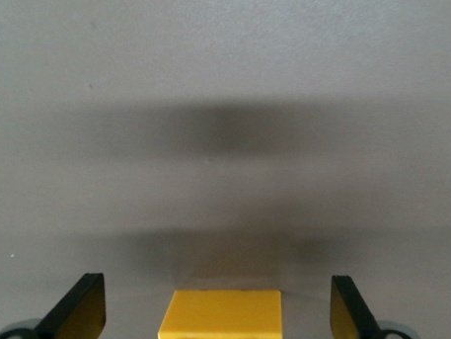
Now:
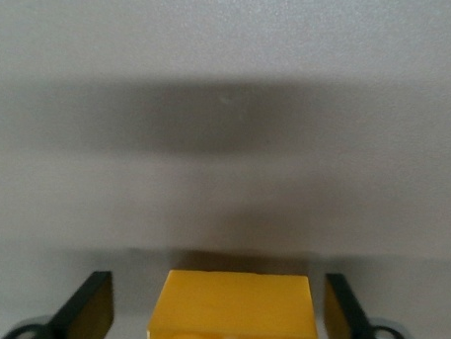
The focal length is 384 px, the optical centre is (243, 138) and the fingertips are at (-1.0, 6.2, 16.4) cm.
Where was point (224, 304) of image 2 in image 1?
[217, 316]
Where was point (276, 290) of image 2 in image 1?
[257, 304]
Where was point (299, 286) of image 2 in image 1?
[273, 299]
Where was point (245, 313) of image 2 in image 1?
[232, 323]
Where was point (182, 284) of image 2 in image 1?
[184, 300]
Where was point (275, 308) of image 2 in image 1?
[255, 318]
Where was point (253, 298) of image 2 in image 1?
[238, 312]
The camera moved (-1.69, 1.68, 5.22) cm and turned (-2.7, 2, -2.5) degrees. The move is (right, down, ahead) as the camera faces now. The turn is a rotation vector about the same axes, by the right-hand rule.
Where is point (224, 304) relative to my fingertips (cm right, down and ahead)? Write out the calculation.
Match in image 1: (217, 316)
Lens distortion: small
With the camera's turn undone = (217, 316) rotated by (2.7, -2, 2.5) degrees = (197, 293)
Shift in x = 197 - 224 = -27 px
Pixels from centre = 197 - 243 = -46 px
Depth = (focal length · move right - pixels from centre · move ahead) / shift = (384 · (-1.69) - (-46) · 5.22) / (-27) = (-648.96 - (-240.12)) / (-27) = -408.84 / (-27) = 15.1 cm
Right of the camera = (x - centre x) · depth / focal length = (224 - 243) · 15.1 / 384 = -0.7 cm
Down from the camera = (y - centre y) · depth / focal length = (304 - 138) · 15.1 / 384 = 6.5 cm
From the fingertips = (right, down, depth) - fingertips = (-0.7, 6.5, 15.1) - (-1.0, 6.2, 16.4) = (0.3, 0.3, -1.3) cm
Between the fingers? yes
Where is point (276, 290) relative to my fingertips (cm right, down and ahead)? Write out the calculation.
Match in image 1: (257, 304)
Lens distortion: small
With the camera's turn undone = (257, 304) rotated by (2.7, -2, 2.5) degrees = (237, 283)
Shift in x = 237 - 276 = -39 px
Pixels from centre = 237 - 243 = -6 px
Depth = (focal length · move right - pixels from centre · move ahead) / shift = (384 · (-1.69) - (-6) · 5.22) / (-39) = (-648.96 - (-31.32)) / (-39) = -617.64 / (-39) = 15.8 cm
Right of the camera = (x - centre x) · depth / focal length = (276 - 243) · 15.8 / 384 = 1.4 cm
Down from the camera = (y - centre y) · depth / focal length = (290 - 138) · 15.8 / 384 = 6.3 cm
From the fingertips = (right, down, depth) - fingertips = (1.4, 6.3, 15.8) - (-1.0, 6.2, 16.4) = (2.4, 0.1, -0.6) cm
Between the fingers? maybe
